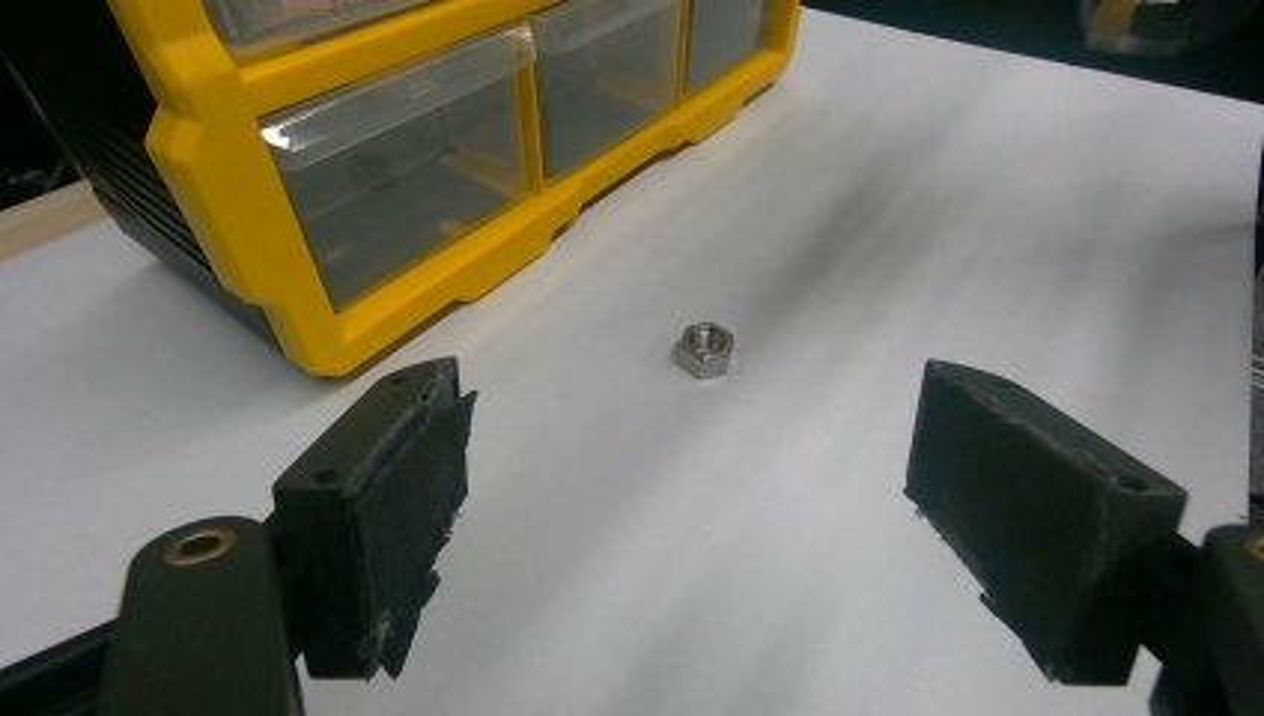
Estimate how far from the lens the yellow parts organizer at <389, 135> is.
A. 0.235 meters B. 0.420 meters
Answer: A.
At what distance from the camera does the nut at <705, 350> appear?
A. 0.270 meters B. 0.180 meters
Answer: A.
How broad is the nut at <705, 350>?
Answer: 0.022 meters
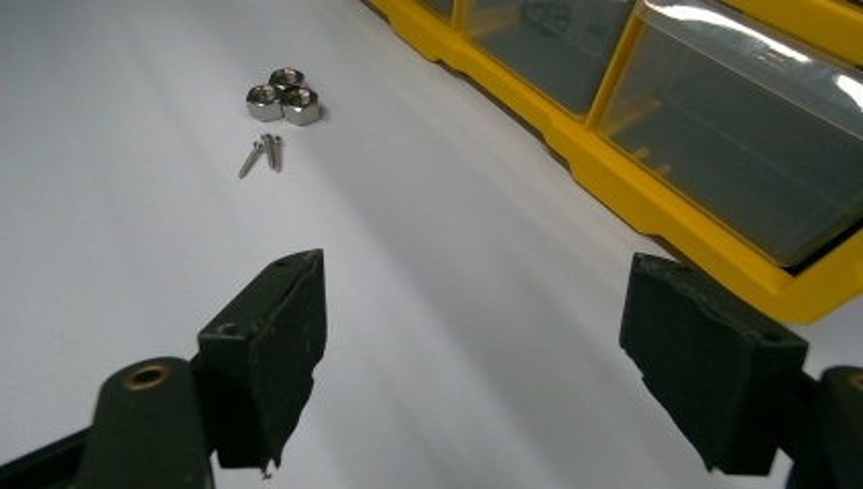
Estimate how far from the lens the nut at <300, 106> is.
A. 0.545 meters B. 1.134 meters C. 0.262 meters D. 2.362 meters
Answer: C.
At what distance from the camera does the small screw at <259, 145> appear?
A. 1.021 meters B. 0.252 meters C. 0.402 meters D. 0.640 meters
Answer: B.
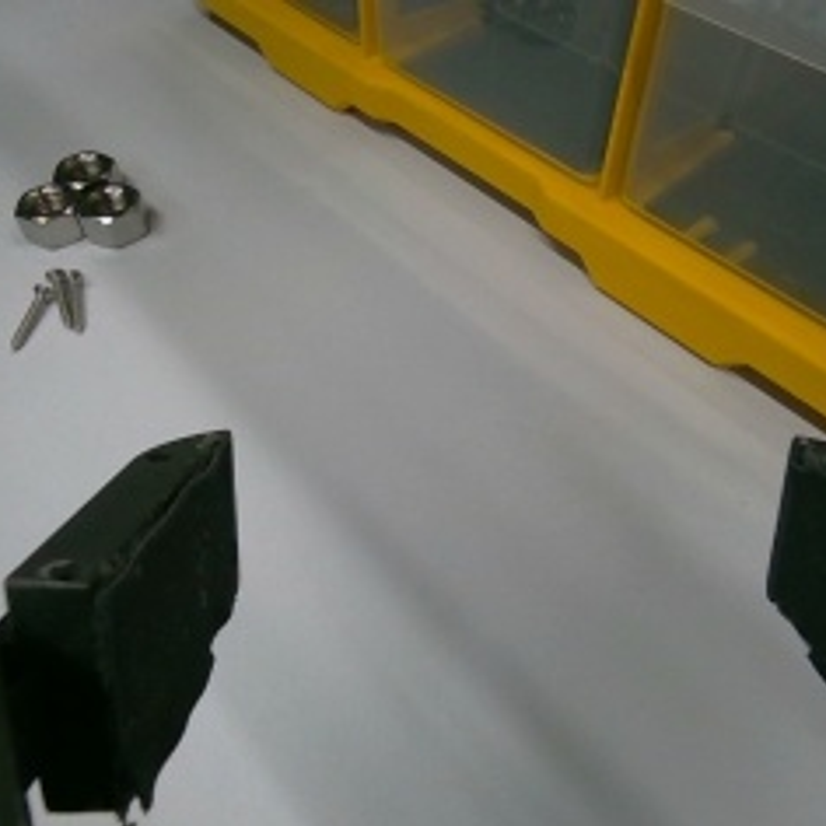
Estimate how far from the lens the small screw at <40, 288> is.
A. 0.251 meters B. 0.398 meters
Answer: A.
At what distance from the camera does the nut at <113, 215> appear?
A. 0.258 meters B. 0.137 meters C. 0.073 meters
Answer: A.
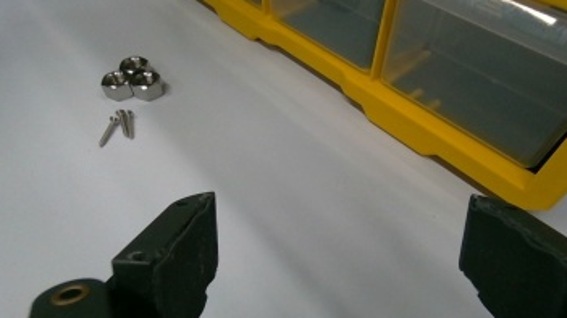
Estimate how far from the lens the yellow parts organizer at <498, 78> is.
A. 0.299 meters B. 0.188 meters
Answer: B.
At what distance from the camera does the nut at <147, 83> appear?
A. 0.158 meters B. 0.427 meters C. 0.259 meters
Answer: C.
